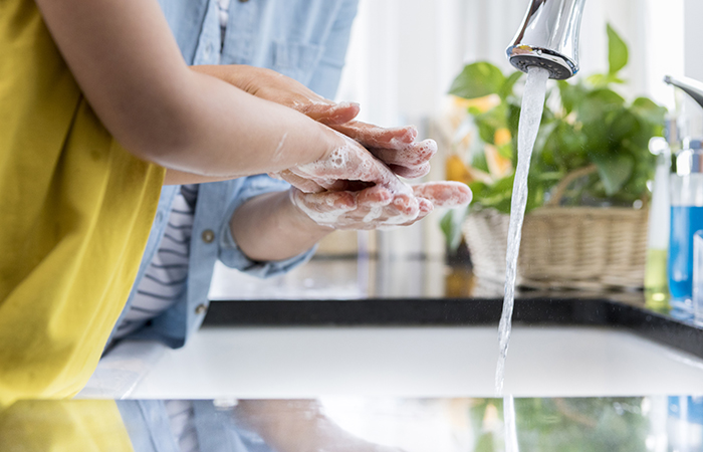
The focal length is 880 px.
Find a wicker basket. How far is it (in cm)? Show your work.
Location: (563, 244)
Opposite edges: (467, 242), (646, 246)
Size in the image = sqrt((646 - 467)^2 + (246 - 242)^2) = 179 px
True size: about 23.3 cm
Distance = focal length * true size / size in the image = 880 * 23.3 / 179 = 114.5 cm
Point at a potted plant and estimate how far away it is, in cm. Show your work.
Location: (560, 178)
Opposite edges: (550, 81), (572, 286)
Size in the image = sqrt((572 - 550)^2 + (286 - 81)^2) = 206 px
True size: about 27.5 cm
Distance = focal length * true size / size in the image = 880 * 27.5 / 206 = 117.5 cm
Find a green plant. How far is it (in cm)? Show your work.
Location: (562, 138)
Opposite edges: (474, 148), (661, 132)
Size in the image = sqrt((661 - 474)^2 + (148 - 132)^2) = 188 px
True size: about 25.3 cm
Distance = focal length * true size / size in the image = 880 * 25.3 / 188 = 118.4 cm
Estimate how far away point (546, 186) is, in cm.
120.3
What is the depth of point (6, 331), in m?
0.629
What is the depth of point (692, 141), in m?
0.966
